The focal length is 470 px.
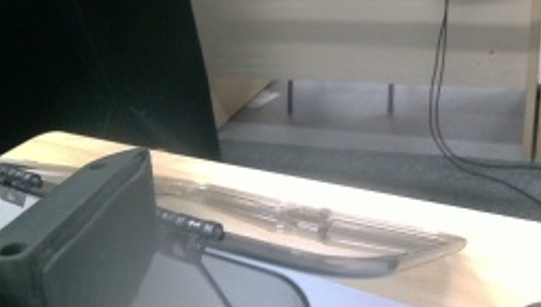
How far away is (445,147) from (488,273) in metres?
1.313

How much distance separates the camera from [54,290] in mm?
65

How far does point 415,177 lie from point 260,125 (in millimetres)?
725

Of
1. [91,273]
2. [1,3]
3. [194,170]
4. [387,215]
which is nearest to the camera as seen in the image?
[91,273]

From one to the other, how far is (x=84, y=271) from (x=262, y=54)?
61.62 inches

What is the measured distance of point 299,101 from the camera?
2017mm

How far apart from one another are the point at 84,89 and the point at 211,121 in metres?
0.423

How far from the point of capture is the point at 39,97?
1.449m

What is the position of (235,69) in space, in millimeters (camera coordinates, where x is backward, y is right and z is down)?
(-1705, -123, -304)

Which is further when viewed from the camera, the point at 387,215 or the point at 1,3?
the point at 1,3

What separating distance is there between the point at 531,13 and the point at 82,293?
128.5 centimetres

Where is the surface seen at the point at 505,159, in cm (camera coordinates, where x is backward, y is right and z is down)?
(-136.6, 72.5, 2.1)

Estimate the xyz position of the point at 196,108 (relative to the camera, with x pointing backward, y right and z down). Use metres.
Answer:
(-1.399, -0.212, -0.133)

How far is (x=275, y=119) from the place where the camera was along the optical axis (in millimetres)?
1930

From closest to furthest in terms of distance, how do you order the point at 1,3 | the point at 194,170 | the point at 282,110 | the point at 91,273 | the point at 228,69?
the point at 91,273
the point at 194,170
the point at 1,3
the point at 228,69
the point at 282,110

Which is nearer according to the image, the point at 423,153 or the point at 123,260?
the point at 123,260

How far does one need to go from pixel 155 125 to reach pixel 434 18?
91.7 cm

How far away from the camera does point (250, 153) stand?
1758 mm

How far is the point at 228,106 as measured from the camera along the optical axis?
202.1cm

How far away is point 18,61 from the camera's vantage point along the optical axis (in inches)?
54.46

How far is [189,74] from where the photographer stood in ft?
4.373

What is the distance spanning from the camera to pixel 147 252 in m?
0.095

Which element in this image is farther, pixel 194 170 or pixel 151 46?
pixel 151 46
